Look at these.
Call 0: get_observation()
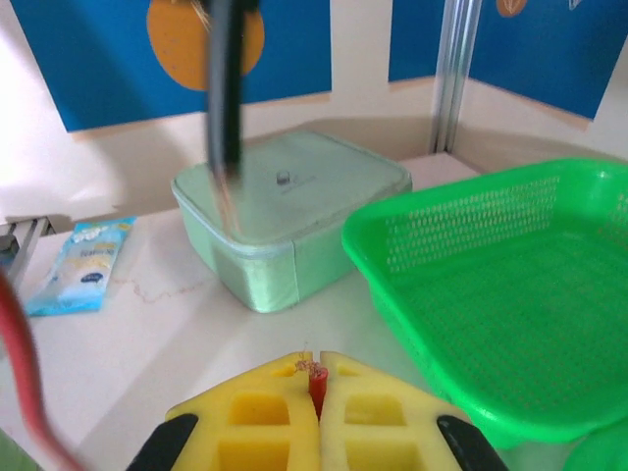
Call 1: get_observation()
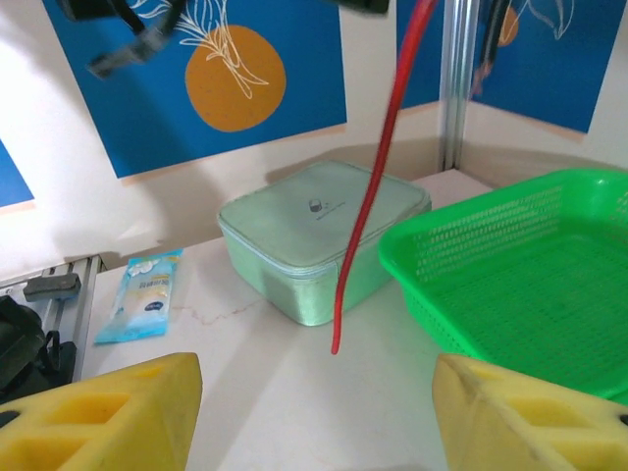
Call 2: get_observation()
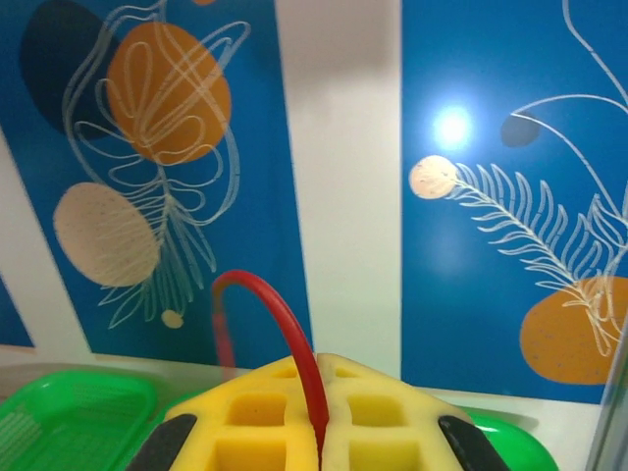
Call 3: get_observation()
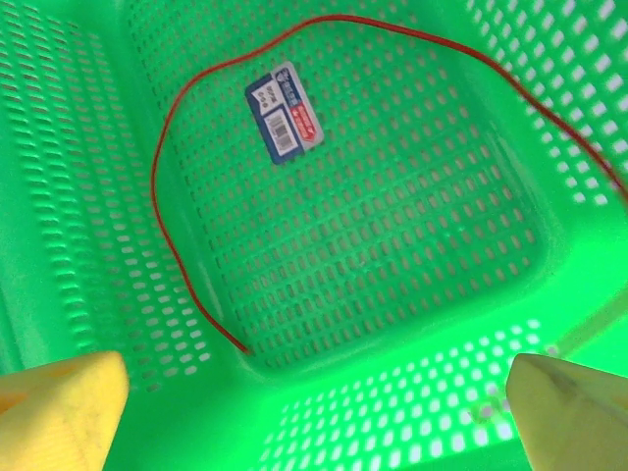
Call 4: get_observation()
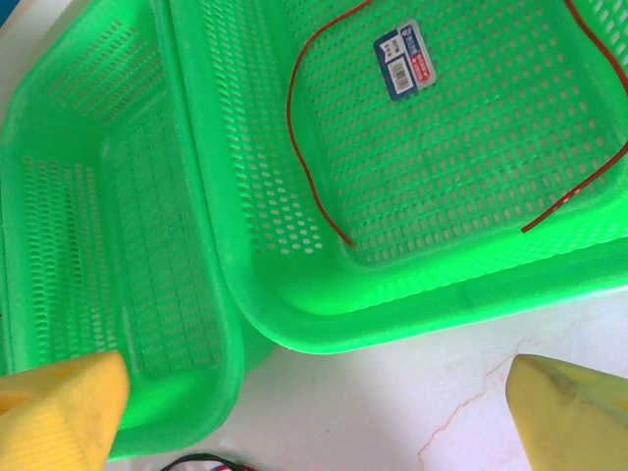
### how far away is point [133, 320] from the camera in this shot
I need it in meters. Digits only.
0.415

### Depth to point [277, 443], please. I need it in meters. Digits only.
0.315

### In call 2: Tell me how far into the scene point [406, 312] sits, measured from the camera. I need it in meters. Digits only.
0.500

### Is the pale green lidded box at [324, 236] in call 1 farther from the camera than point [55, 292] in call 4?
yes

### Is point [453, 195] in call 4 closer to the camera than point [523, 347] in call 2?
yes

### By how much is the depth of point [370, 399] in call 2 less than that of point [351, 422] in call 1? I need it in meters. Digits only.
0.296

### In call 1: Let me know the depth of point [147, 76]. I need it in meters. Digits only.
0.569

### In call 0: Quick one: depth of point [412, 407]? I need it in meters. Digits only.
0.067

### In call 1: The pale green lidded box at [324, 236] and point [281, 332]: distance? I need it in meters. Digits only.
0.129

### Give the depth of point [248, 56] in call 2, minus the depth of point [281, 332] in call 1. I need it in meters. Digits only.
-0.063

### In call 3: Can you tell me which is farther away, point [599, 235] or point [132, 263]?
point [132, 263]

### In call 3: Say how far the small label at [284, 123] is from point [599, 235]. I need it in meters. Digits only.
0.163

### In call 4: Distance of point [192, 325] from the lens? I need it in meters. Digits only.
0.372

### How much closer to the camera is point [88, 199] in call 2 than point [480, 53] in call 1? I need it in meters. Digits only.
0.161

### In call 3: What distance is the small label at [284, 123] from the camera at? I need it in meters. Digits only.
0.224

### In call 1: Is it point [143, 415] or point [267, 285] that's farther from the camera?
point [267, 285]

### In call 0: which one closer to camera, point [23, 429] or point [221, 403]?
point [221, 403]

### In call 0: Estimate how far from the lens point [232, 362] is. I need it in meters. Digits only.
0.372

